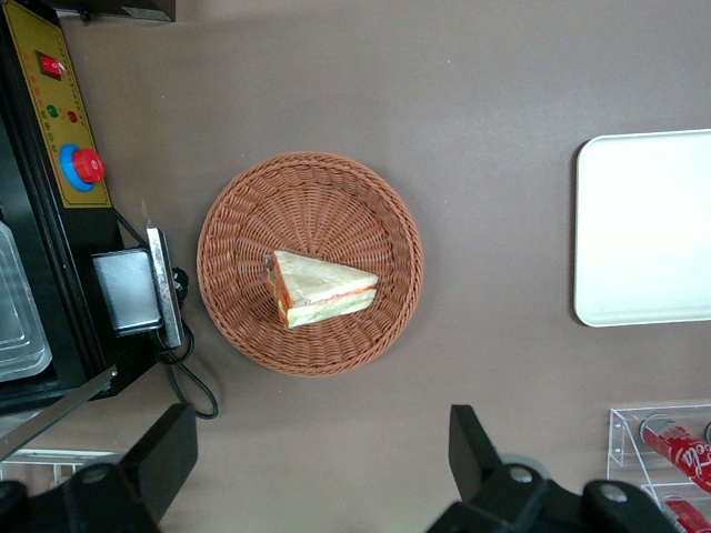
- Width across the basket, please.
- Around 29.1 cm across.
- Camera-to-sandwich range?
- It's about 51.3 cm away.
